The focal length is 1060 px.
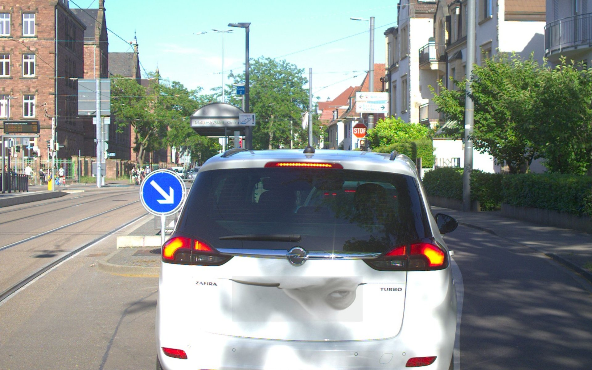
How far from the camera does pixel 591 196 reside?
78.2 ft

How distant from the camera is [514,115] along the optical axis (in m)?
33.9

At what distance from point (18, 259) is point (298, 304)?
1227 centimetres

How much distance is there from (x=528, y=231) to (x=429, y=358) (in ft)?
65.0

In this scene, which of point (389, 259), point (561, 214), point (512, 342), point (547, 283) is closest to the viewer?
point (389, 259)

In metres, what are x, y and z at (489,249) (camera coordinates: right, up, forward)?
(3.72, -1.30, 20.12)

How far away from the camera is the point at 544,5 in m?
49.6

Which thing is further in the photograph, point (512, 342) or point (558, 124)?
point (558, 124)

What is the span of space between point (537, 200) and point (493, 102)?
6978mm

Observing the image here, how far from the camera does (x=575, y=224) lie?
25.2 m

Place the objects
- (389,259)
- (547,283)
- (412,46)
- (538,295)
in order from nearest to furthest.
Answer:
1. (389,259)
2. (538,295)
3. (547,283)
4. (412,46)

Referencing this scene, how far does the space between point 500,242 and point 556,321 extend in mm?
11073

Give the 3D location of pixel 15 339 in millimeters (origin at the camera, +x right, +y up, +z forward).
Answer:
(-2442, -1381, 9278)

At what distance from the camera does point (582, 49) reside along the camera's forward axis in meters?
36.0

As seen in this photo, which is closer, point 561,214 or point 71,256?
point 71,256

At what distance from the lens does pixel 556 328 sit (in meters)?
10.6

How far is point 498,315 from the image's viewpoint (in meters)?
11.3

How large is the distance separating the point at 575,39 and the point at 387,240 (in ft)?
114

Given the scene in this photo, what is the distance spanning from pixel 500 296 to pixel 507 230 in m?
12.5

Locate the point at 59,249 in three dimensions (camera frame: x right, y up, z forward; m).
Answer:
(-4.30, -1.24, 19.32)

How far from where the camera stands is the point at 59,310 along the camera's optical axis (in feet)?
37.0

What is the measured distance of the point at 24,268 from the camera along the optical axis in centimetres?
1568

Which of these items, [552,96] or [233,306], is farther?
[552,96]
